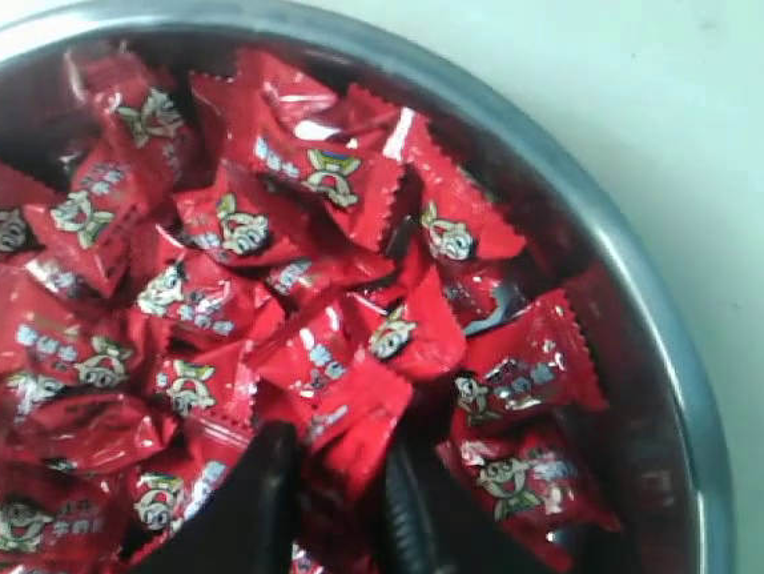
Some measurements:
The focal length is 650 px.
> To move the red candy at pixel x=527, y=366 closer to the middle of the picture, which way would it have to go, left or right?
Left.
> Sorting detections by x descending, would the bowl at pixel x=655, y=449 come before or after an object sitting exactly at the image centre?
Before.
